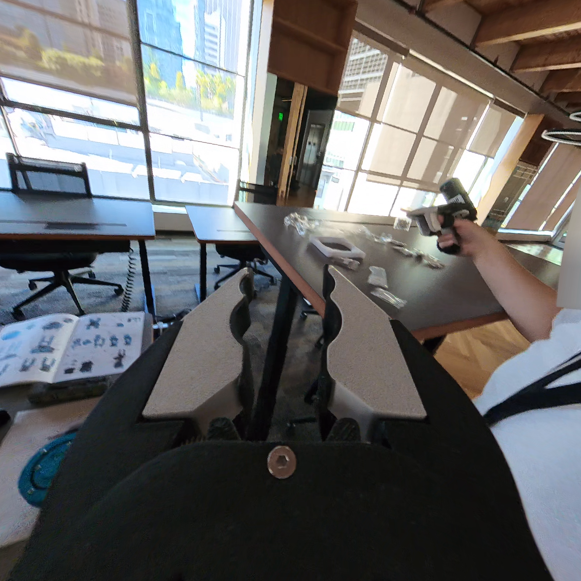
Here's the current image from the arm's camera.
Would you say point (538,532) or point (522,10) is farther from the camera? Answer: point (522,10)
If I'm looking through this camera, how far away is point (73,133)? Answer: 2.71 m
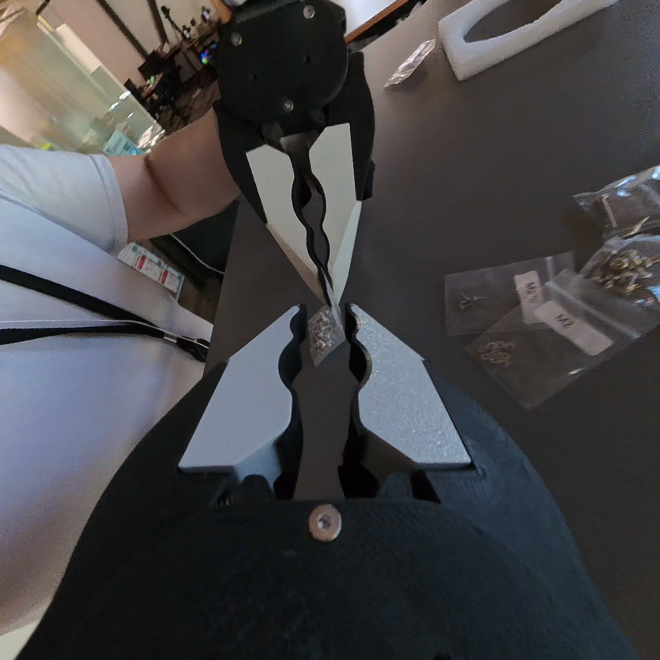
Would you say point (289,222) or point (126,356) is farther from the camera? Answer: point (126,356)
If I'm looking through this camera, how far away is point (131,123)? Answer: 2.85 m
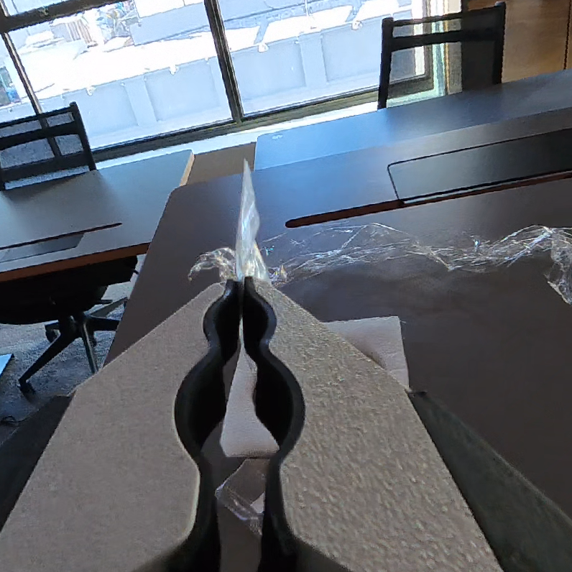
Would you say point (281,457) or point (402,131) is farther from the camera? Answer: point (402,131)
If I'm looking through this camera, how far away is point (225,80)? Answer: 3.58 m
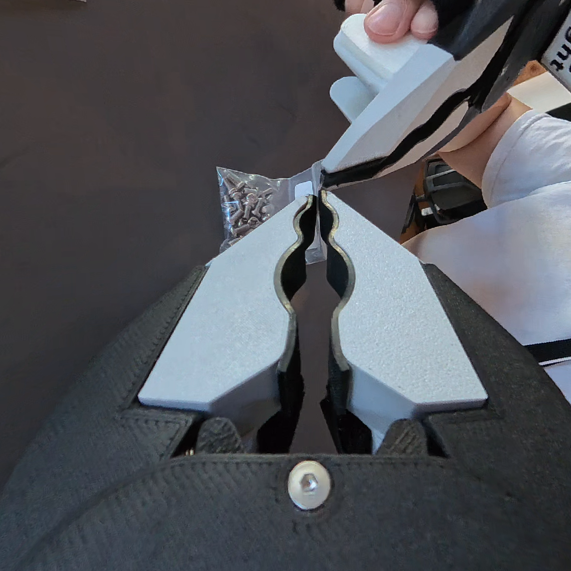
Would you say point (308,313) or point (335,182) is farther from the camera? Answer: point (308,313)
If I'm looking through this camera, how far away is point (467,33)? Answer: 0.12 m
